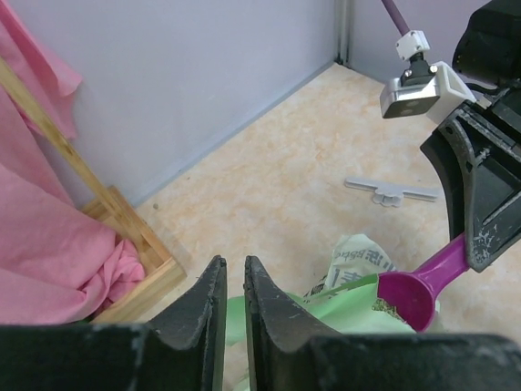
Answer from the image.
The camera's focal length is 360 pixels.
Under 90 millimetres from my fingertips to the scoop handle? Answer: No.
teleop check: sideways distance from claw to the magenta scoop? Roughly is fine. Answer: Right 144 millimetres.
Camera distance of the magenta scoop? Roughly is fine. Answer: Roughly 288 millimetres.
